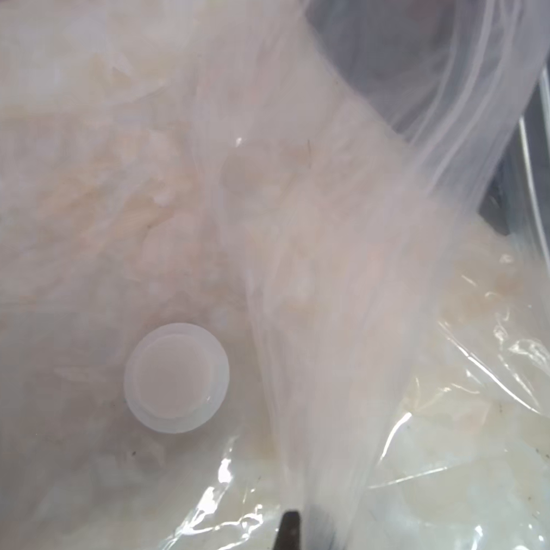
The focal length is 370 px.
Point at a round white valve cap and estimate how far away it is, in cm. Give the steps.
Position in the image: (175, 374)
Edge pixels: (124, 378), (229, 378)
Size in pixels = 229 - 124 = 105 px
True size ≈ 5.9 cm
Distance = focal length × true size / size in pixels = 370 × 5.9 / 105 = 20.8 cm
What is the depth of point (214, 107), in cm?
24.5
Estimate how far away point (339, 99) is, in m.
0.25
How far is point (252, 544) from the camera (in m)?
0.19
